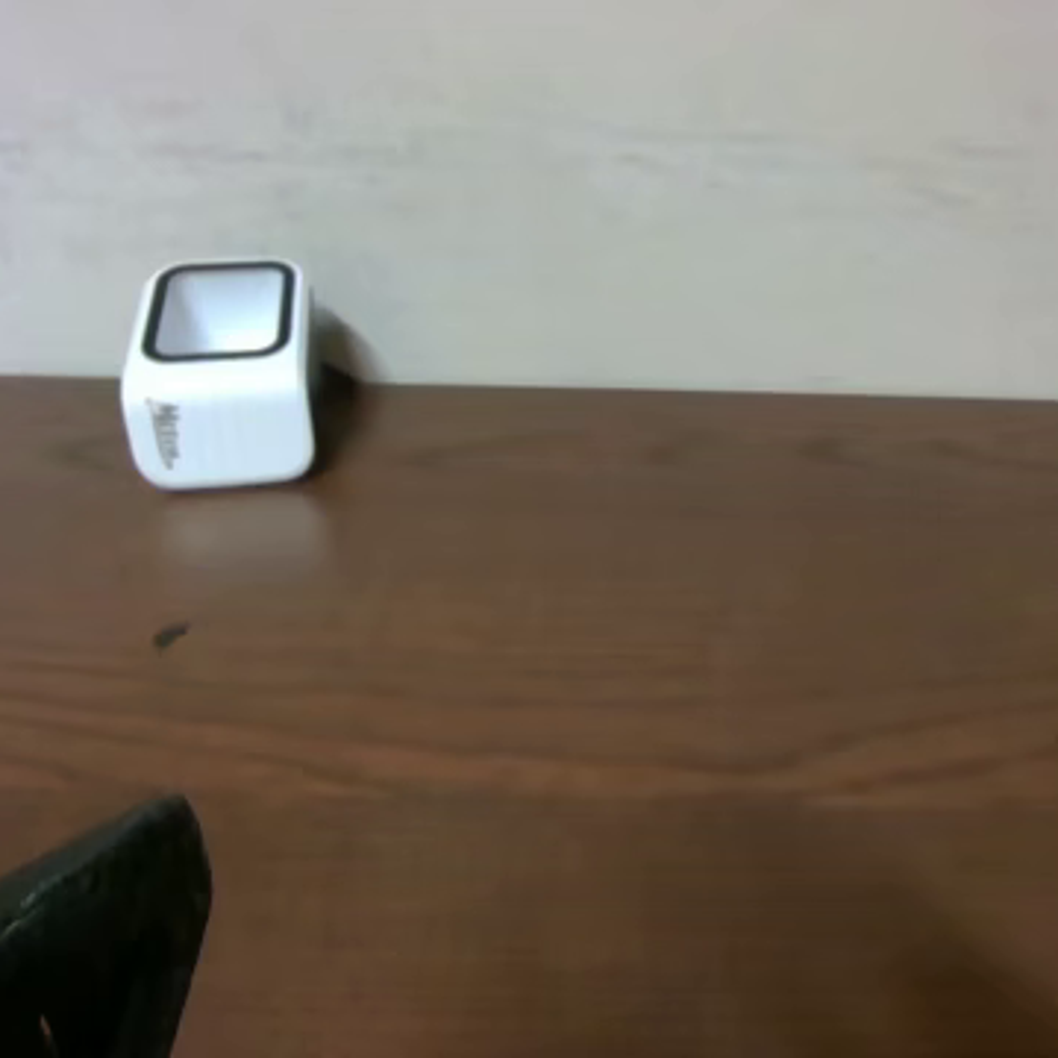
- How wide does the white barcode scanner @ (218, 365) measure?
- Roughly 0.090 m
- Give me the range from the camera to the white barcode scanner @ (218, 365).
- Roughly 0.469 m
